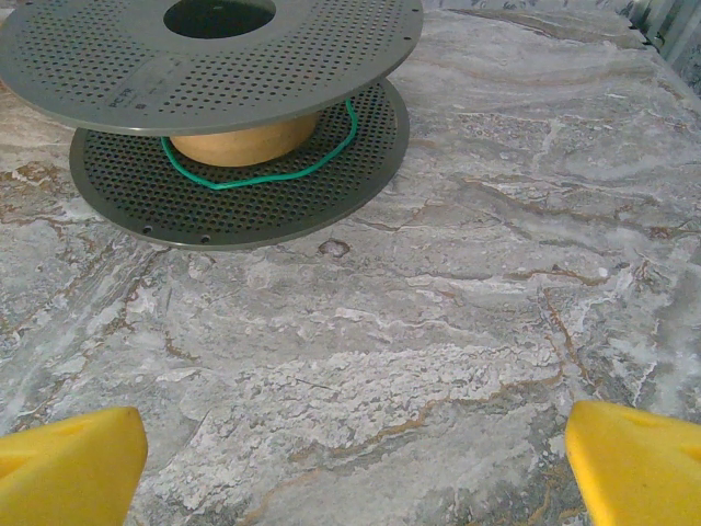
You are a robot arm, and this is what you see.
Query: So in this shot, is the brown cardboard core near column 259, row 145 right or left of the grey perforated round spool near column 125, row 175?
a: left
b: right
Result: b
Query: Would 100 mm of travel straight ahead put the fingertips further forward than the grey perforated round spool?
a: Yes
b: No
Result: b
Query: Would the fingertips go beyond being level with the brown cardboard core if the gripper moved 300 mm the way it points?
a: Yes
b: No
Result: a
Query: In the camera frame, which vertical direction should the end effector take to move toward the grey perforated round spool: up or down?
a: up
b: down
Result: a
